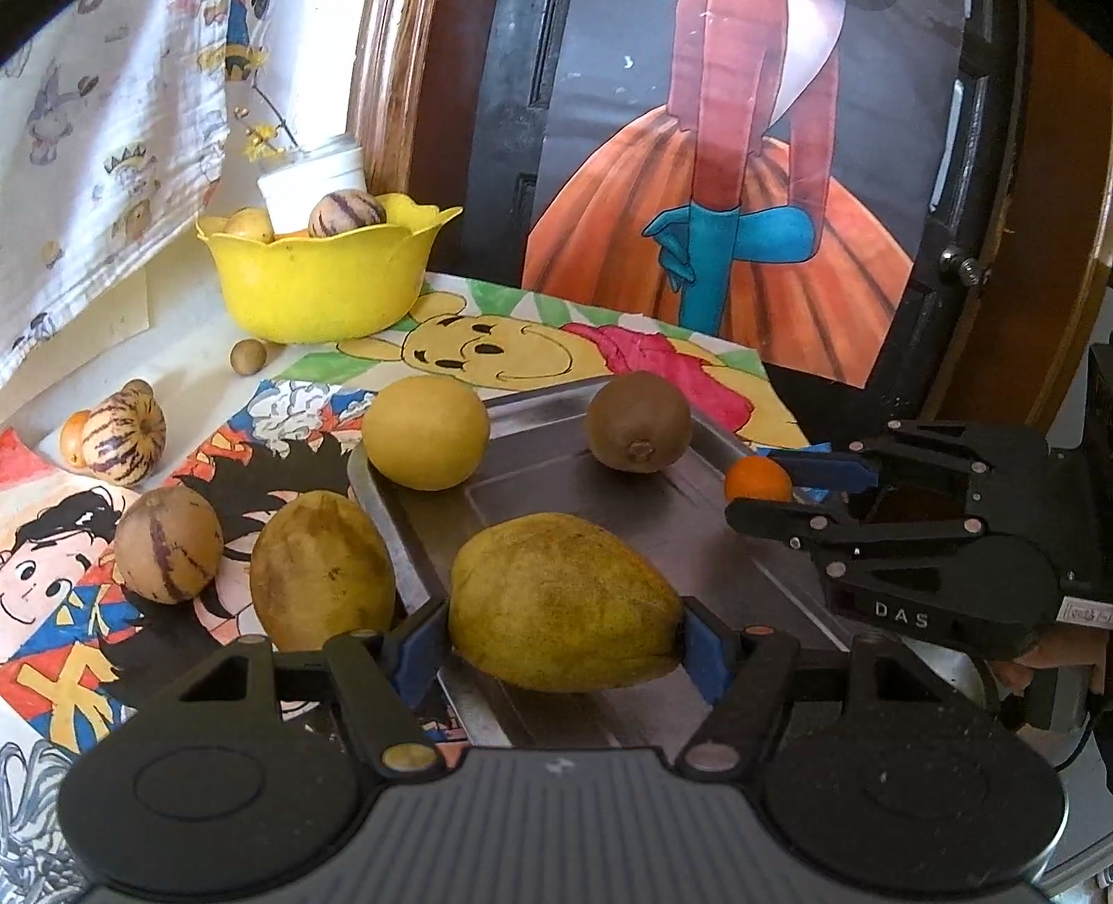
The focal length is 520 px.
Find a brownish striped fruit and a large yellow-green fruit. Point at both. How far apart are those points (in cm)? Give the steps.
Brownish striped fruit: at (167, 538), depth ~ 14.9 cm
Large yellow-green fruit: at (554, 603), depth ~ 12.7 cm
Gap across the image ~ 14.4 cm
Depth gap = 14.9 - 12.7 = 2.2 cm
Total distance = sqrt(gap across the image**2 + depth gap**2) = sqrt(14.4**2 + 2.2**2) = 14.6 cm
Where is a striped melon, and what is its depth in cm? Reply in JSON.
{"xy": [125, 428], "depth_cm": 18.7}
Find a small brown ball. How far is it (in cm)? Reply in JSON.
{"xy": [249, 352], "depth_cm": 30.9}
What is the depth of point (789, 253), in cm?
65.6
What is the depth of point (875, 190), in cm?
57.6
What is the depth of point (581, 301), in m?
0.733
